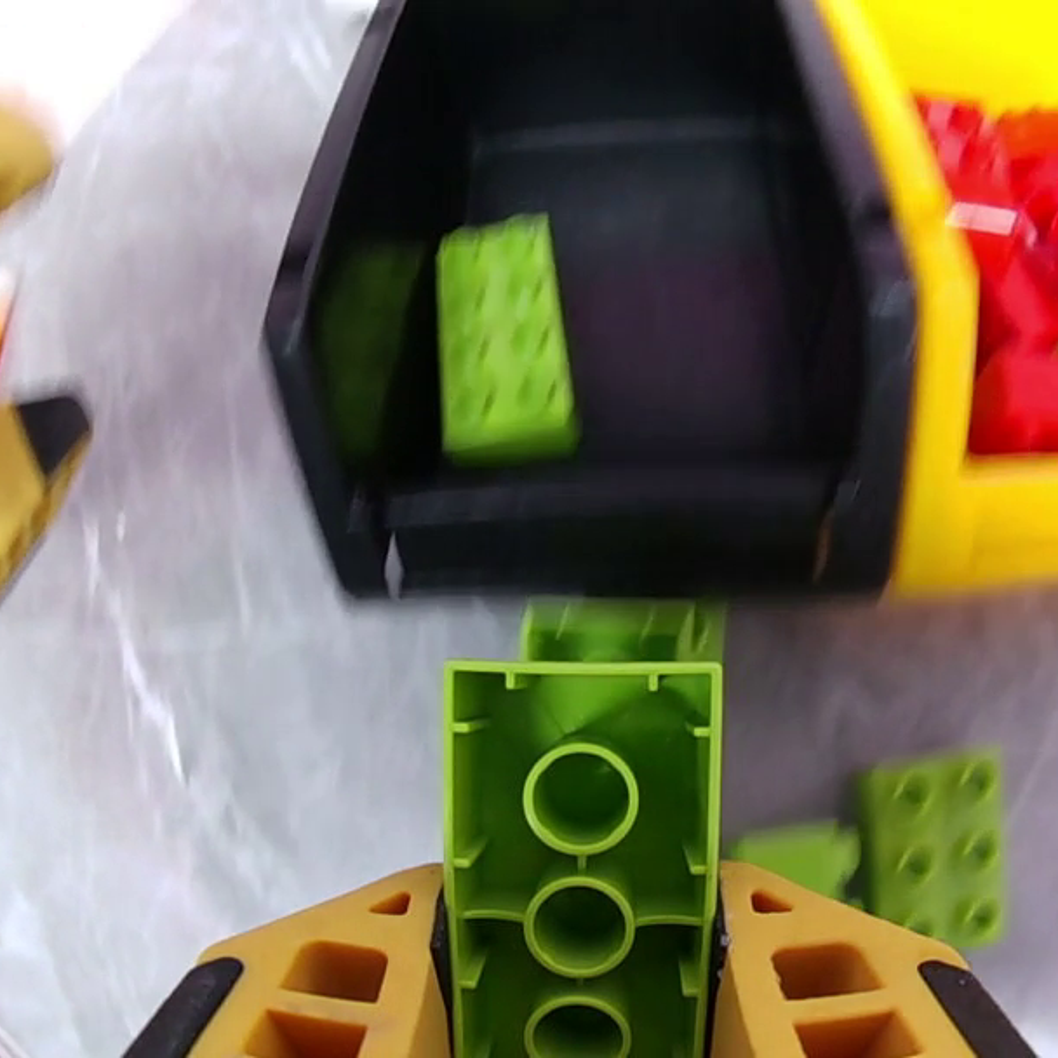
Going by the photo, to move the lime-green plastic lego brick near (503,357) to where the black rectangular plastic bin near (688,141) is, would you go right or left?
right
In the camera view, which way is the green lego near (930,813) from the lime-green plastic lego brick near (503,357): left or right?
right
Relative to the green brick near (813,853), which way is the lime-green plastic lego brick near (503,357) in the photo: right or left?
left
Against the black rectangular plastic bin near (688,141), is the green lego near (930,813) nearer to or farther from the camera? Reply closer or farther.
closer
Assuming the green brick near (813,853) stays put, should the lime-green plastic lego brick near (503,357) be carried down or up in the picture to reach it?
down
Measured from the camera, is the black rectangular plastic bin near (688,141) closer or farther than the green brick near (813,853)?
farther
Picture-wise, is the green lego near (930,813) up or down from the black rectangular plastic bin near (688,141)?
down
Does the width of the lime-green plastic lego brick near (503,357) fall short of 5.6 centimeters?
Yep.
